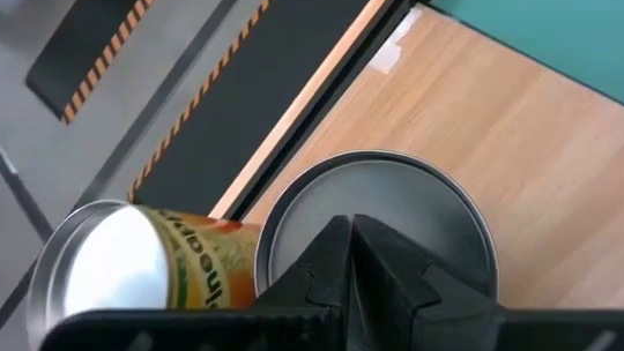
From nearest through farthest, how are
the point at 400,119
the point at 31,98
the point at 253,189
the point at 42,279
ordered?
the point at 42,279 → the point at 400,119 → the point at 253,189 → the point at 31,98

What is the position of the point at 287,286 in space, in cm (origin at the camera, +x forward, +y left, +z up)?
(6.6, 0.4, -1.9)

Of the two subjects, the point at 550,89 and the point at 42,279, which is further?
the point at 550,89

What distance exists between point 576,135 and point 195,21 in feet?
5.034

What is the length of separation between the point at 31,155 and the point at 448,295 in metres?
2.050

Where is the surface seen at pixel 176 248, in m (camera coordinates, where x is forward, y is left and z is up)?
(0.134, 0.048, -0.026)

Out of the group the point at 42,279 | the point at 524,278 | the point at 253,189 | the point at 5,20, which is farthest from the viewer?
the point at 5,20

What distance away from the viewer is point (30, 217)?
1597 mm

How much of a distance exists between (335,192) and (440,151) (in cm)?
8.8

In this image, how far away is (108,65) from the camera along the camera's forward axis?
5.244ft

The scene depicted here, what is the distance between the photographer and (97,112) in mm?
1567

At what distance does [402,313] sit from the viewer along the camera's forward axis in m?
0.063

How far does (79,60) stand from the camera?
1659 mm

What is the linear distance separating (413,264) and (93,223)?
127mm

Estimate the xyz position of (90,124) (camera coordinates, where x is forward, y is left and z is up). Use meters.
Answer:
(1.568, 0.928, 0.216)

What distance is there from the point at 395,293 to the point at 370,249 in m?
0.017

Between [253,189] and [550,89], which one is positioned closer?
[550,89]

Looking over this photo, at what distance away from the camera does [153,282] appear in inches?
5.10

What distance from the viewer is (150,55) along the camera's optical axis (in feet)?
4.972

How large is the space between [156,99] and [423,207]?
151.4 centimetres

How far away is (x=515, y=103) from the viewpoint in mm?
190

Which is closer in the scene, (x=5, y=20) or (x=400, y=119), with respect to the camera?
(x=400, y=119)

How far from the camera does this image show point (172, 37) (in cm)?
149.3
